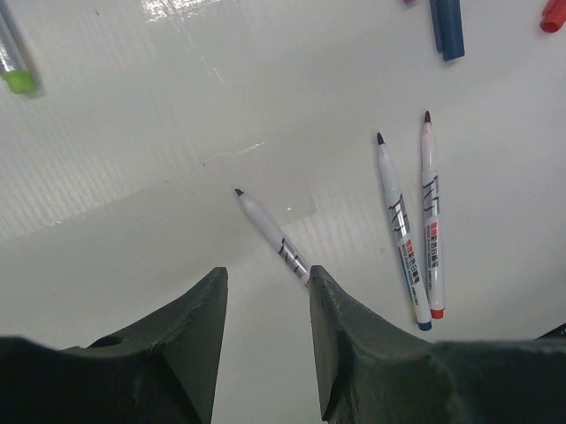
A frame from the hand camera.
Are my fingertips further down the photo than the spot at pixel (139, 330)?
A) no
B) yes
A
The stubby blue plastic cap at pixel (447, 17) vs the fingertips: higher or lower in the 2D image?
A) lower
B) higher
B
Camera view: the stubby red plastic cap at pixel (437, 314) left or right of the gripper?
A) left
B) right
B
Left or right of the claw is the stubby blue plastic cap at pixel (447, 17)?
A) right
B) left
A
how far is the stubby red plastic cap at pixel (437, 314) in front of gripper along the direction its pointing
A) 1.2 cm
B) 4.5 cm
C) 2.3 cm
C
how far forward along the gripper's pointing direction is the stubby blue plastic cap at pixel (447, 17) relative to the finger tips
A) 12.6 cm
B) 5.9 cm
A
